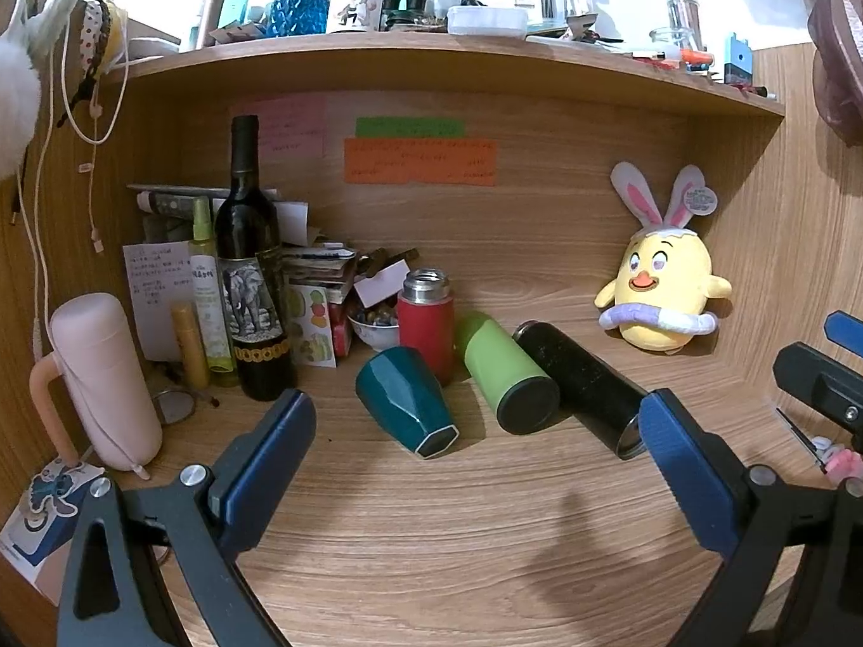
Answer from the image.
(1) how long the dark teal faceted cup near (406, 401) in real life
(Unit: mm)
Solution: Around 107 mm long.
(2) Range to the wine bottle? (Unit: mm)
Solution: The depth is 329 mm.
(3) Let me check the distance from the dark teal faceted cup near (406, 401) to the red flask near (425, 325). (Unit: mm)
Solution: Around 100 mm.
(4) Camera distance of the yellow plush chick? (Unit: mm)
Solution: Its depth is about 475 mm.
